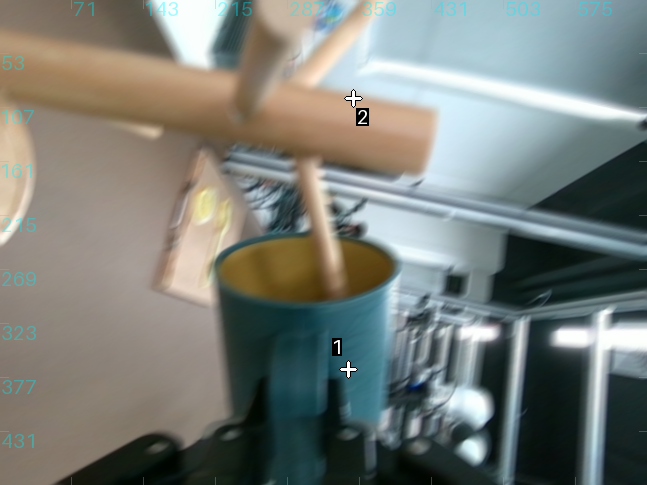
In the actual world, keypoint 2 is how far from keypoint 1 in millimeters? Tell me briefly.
Around 96 mm.
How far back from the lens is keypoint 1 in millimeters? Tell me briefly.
150 mm.
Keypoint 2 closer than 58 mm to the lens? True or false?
False.
